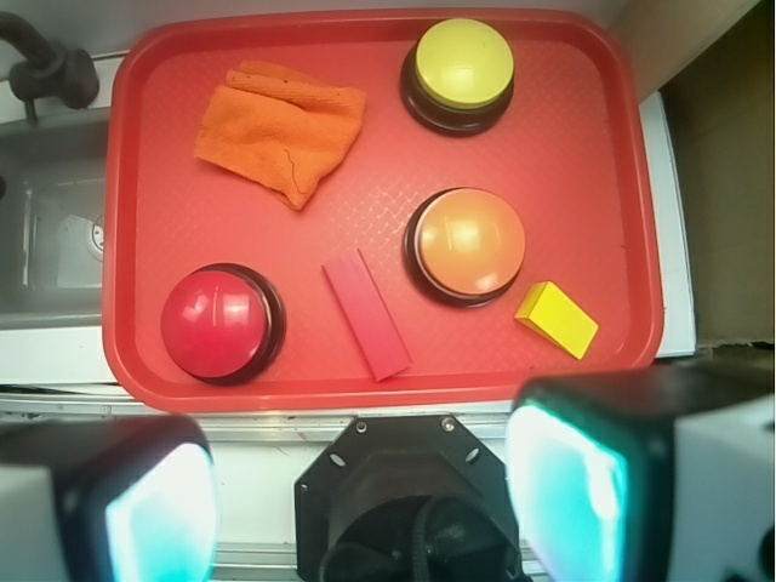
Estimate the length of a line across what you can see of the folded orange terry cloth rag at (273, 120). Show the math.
Real size ~ 11.4 cm
Edges: (215, 90), (343, 158)
Apparent size = sqrt((343 - 215)**2 + (158 - 90)**2) = 145 px
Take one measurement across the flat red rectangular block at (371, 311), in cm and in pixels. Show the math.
Real size ~ 2.9 cm
Edges: (348, 322), (385, 305)
Apparent size = sqrt((385 - 348)**2 + (322 - 305)**2) = 41 px
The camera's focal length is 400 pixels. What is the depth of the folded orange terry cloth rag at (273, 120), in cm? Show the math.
Depth = focal length * real size / apparent size = 400 * 11.4 / 145 = 31.4 cm
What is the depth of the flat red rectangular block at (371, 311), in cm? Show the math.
Depth = focal length * real size / apparent size = 400 * 2.9 / 41 = 28.3 cm
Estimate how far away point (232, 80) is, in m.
0.30
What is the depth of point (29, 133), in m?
0.32
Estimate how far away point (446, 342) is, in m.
0.29
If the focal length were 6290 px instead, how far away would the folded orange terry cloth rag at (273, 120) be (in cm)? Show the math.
Depth = focal length * real size / apparent size = 6290 * 11.4 / 145 = 494.5 cm
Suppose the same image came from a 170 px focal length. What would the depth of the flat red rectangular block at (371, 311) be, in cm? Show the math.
Depth = focal length * real size / apparent size = 170 * 2.9 / 41 = 12.0 cm
